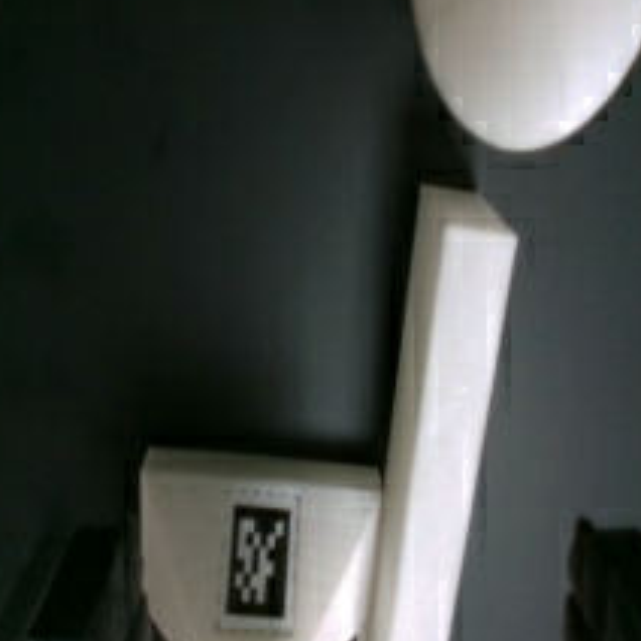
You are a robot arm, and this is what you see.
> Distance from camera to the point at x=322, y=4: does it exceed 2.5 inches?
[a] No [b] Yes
b
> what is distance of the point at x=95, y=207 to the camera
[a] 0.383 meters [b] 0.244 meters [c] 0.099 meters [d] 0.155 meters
d
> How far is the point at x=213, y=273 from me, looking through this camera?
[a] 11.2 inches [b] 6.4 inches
b
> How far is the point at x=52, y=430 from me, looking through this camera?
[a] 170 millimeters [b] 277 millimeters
a
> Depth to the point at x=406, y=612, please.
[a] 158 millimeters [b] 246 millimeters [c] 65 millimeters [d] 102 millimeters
a
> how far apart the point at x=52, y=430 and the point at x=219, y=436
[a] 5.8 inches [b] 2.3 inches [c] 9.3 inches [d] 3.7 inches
b
